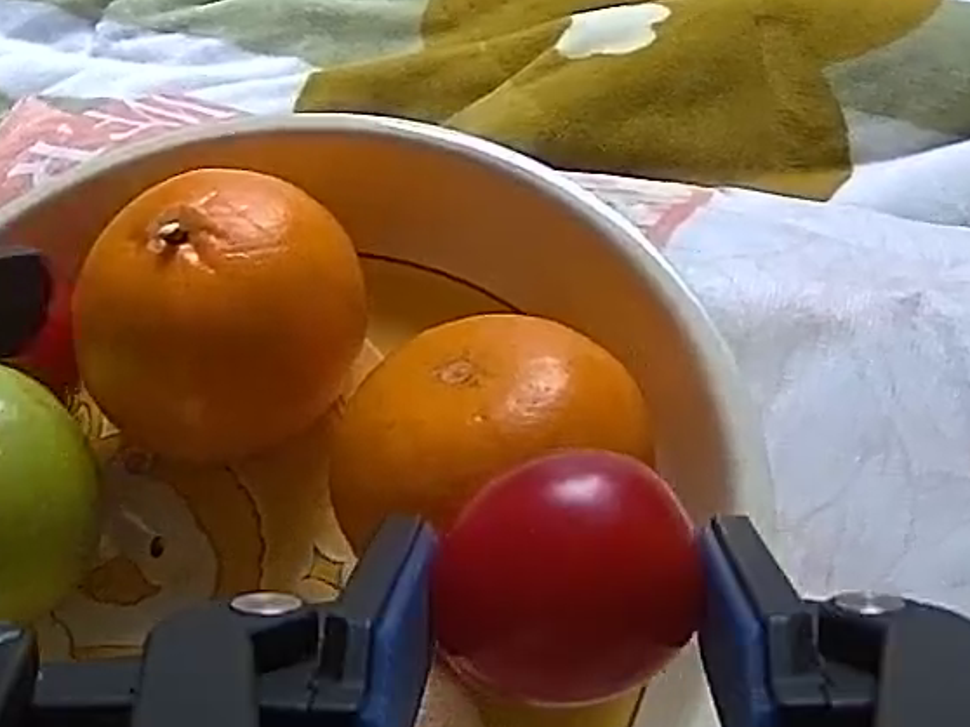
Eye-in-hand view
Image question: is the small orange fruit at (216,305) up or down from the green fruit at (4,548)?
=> up
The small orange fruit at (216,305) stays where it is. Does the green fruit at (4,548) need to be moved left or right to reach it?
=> right
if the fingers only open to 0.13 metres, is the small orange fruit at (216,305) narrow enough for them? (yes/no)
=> yes
